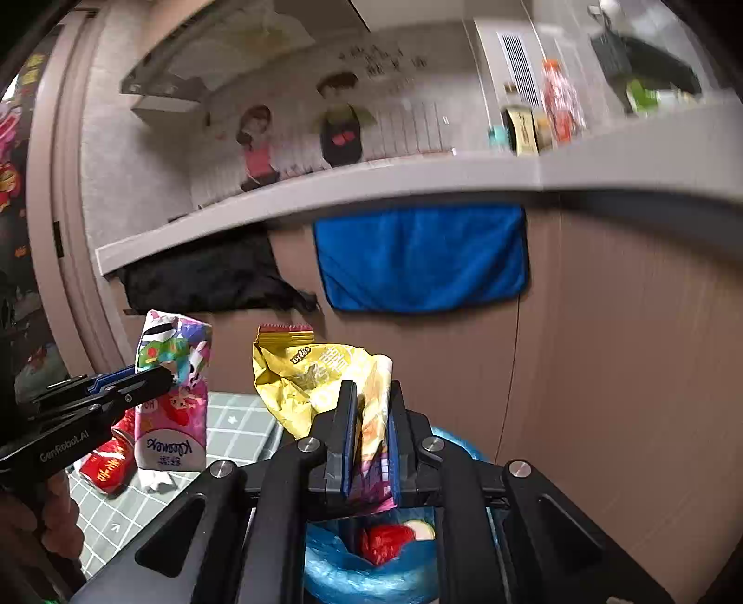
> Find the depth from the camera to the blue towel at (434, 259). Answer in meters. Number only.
0.432
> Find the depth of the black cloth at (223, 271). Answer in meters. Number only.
0.553
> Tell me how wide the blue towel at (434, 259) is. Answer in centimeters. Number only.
16.8
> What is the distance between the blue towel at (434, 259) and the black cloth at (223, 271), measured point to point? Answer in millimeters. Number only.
433
